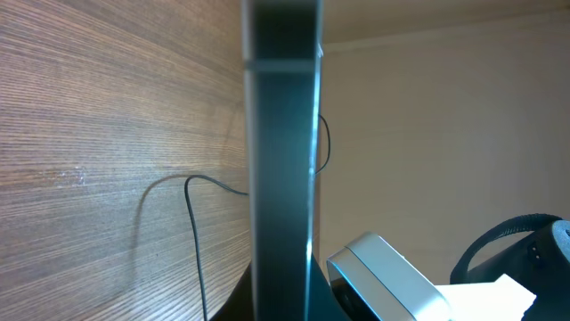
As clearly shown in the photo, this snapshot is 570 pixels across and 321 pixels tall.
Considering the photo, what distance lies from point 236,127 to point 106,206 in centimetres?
25.4

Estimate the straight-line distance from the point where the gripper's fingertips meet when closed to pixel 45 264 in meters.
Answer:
0.25

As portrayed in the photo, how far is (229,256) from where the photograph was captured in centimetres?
48.3

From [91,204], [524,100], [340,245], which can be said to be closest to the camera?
[91,204]

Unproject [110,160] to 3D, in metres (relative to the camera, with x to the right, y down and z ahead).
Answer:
(-0.176, -0.002, 0.290)

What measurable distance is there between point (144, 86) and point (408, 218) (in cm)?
75.3

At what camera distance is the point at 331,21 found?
31.23 inches

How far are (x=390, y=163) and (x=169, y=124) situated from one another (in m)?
0.66

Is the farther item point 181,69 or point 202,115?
point 202,115

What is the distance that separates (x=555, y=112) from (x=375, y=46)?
474 mm

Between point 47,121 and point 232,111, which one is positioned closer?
point 47,121

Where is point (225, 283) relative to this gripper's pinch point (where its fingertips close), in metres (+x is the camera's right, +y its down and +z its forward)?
(-0.097, 0.167, 0.378)

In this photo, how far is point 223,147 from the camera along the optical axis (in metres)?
0.46

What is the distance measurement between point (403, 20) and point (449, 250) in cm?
63.4

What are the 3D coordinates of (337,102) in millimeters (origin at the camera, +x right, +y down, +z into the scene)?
(161, -186, 904)

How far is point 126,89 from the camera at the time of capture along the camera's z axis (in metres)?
0.30

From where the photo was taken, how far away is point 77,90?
259mm

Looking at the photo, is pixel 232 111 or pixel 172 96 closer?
pixel 172 96

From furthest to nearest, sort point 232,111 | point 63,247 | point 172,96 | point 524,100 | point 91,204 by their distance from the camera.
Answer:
point 524,100 > point 232,111 > point 172,96 > point 91,204 > point 63,247

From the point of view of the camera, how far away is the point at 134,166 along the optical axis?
31.6 cm

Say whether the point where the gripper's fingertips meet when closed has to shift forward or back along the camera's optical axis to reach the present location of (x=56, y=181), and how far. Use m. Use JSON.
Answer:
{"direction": "forward", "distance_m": 0.149}

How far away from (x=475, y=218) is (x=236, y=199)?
64.6cm

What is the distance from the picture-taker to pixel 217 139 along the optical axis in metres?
0.45

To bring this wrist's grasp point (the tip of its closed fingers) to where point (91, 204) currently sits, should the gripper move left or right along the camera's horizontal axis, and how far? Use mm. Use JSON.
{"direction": "left", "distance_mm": 183}

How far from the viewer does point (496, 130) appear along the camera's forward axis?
73.6 centimetres

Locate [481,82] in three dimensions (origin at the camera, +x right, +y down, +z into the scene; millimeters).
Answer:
(512, -207, 748)

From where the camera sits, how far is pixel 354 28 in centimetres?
82.1
